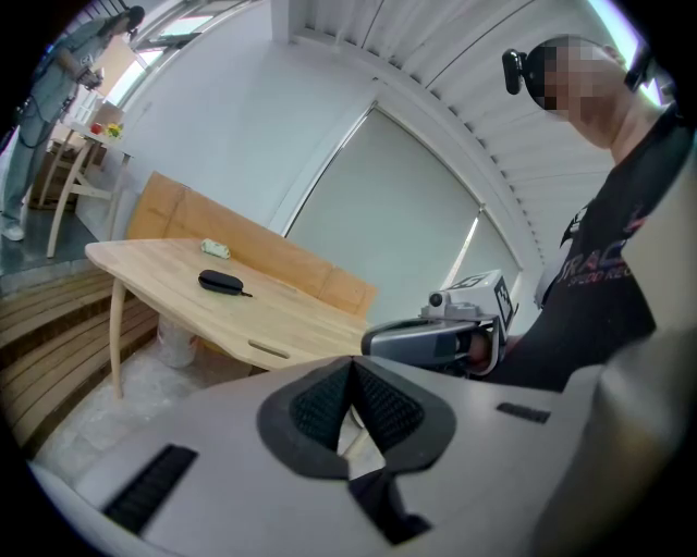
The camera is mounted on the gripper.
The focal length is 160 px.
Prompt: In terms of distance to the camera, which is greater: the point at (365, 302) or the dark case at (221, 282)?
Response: point at (365, 302)

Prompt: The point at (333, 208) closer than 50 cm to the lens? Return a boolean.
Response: false

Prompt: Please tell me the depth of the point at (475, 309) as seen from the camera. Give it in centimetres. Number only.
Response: 14.2

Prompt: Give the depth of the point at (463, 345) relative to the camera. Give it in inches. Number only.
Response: 5.2

